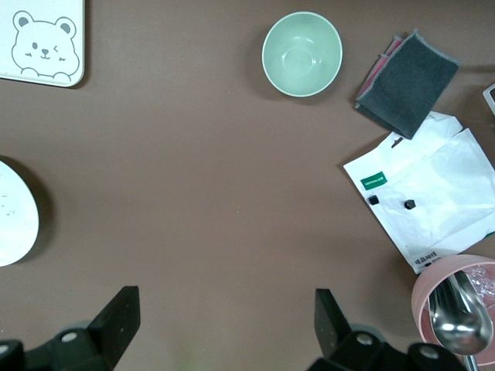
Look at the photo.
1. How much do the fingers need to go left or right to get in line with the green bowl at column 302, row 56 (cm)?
right: 10.0 cm
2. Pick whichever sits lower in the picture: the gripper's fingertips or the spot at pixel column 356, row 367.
the spot at pixel column 356, row 367
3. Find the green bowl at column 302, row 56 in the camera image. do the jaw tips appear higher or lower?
lower
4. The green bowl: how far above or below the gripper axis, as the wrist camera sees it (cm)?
up: 23.4 cm
